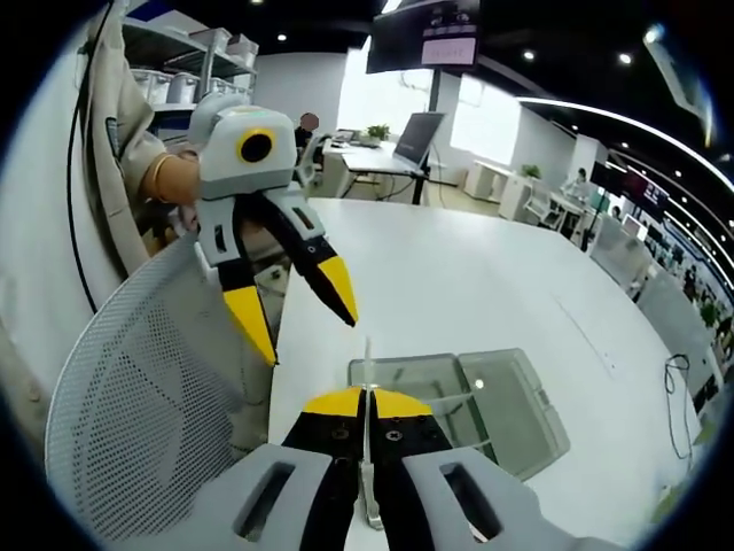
Give the 3D distance separating pixel (364, 318) and pixel (365, 90). Report lengths in meters. Format: JSON Answer: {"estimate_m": 4.82}
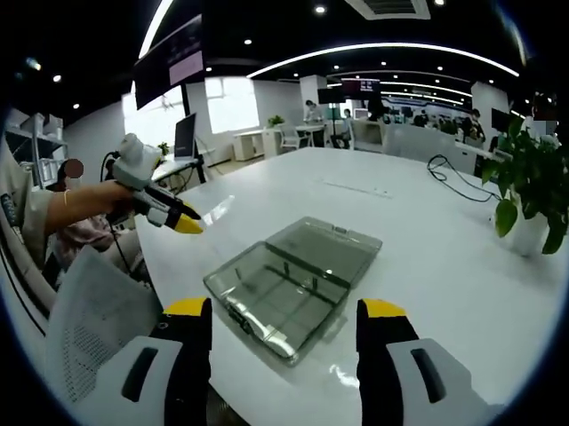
Give the 3D distance separating pixel (289, 274) and pixel (286, 322). Report lengths in meters. Format: JSON Answer: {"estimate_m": 0.08}
